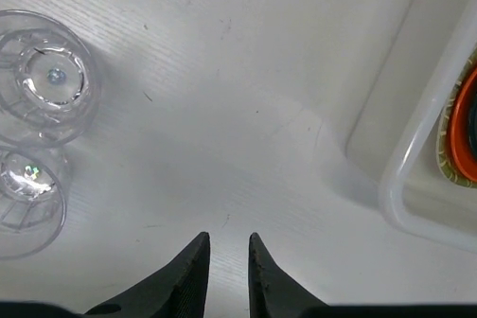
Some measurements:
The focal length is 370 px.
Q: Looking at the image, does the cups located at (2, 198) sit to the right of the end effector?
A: no
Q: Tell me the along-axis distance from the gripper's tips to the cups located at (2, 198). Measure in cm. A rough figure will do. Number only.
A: 12
